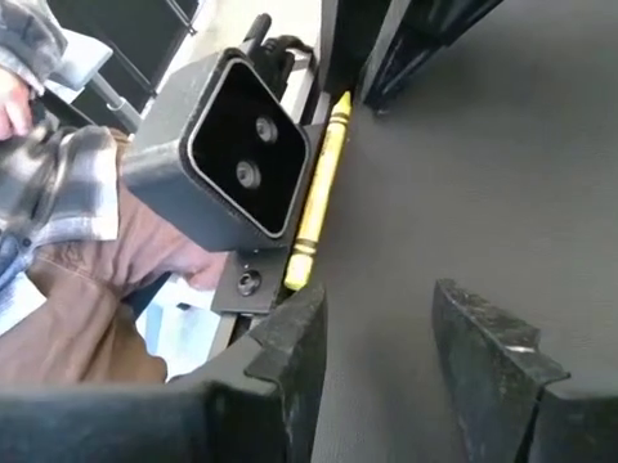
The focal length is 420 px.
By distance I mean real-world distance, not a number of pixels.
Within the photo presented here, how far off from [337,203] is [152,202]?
0.203 ft

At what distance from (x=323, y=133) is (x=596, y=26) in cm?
10.5

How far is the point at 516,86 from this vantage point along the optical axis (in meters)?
0.140

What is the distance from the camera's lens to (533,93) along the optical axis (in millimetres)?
135

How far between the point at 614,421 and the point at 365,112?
150 millimetres

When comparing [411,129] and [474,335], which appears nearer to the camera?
[474,335]

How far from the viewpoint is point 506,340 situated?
67mm

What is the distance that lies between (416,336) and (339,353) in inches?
0.90

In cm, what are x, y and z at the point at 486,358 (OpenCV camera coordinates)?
(3.1, 2.2, 7.1)

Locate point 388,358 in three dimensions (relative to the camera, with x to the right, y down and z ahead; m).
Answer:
(0.022, 0.034, 0.113)

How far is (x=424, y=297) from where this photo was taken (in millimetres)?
117

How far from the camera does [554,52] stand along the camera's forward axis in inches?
5.51

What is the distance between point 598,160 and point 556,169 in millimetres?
11

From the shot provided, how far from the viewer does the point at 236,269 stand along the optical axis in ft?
0.478

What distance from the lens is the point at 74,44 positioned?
0.727 m

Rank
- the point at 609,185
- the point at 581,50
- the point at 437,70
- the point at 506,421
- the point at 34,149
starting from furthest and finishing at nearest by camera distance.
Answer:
the point at 34,149 > the point at 437,70 > the point at 581,50 > the point at 609,185 > the point at 506,421

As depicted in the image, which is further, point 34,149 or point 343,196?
point 34,149

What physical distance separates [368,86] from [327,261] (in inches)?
3.11

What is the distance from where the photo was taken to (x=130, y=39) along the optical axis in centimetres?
202.9

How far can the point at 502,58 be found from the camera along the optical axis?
0.492 feet

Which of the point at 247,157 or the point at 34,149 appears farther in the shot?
the point at 34,149

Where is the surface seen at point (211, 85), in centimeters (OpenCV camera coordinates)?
(-2.6, -4.0, 11.7)

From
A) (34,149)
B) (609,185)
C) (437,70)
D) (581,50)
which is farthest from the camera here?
(34,149)
